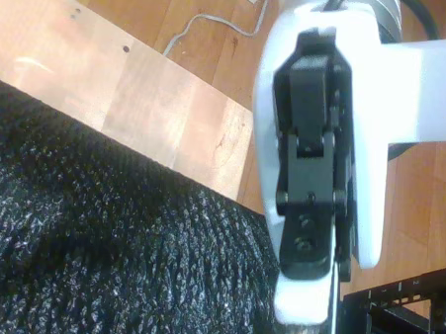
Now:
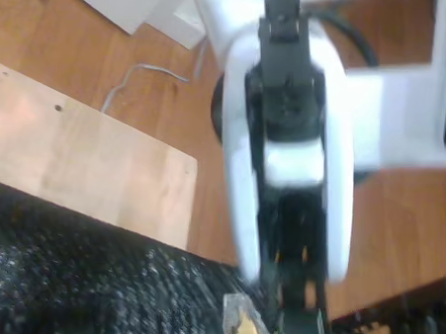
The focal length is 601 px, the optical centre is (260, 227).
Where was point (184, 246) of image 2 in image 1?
[235, 197]
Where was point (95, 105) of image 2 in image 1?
[158, 50]
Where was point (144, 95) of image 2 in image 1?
[204, 45]
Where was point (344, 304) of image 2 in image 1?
[384, 275]
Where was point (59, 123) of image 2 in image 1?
[126, 63]
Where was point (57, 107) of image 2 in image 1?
[125, 48]
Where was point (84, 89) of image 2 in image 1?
[146, 34]
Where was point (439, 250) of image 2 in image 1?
out of view
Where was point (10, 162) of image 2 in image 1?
[78, 98]
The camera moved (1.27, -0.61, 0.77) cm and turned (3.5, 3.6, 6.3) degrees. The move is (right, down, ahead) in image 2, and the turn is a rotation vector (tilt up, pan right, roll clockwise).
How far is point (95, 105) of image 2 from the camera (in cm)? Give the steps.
In image 1: (158, 50)
Lens distortion: small
Corrected for the turn = (158, 50) rotated by (-3.5, -3.6, -6.3) degrees = (104, 101)
Disparity in x = 104 - 95 = 9 px, too small to triangulate
Depth ≈ 157.8 cm
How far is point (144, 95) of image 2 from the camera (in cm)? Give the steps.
In image 1: (204, 45)
Lens distortion: small
Corrected for the turn = (204, 45) rotated by (-3.5, -3.6, -6.3) degrees = (149, 92)
Disparity in x = 149 - 144 = 5 px, too small to triangulate
Depth ≈ 170.3 cm
